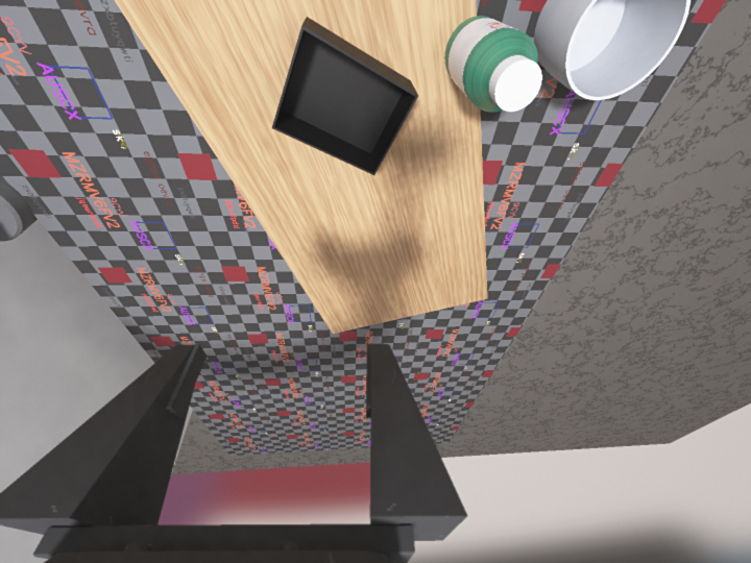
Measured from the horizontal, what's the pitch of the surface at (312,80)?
0 deg.
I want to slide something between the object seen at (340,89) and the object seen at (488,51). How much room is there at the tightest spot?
32mm.
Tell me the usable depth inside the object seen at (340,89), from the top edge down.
44mm.
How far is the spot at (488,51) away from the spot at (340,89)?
135mm.
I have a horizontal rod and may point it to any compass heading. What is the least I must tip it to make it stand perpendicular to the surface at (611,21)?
90 deg.
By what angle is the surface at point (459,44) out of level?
90 deg.
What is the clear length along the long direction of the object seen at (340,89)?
96mm.
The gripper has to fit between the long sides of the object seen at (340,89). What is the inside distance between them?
74mm.
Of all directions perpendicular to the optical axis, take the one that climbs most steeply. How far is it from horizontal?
46 deg.
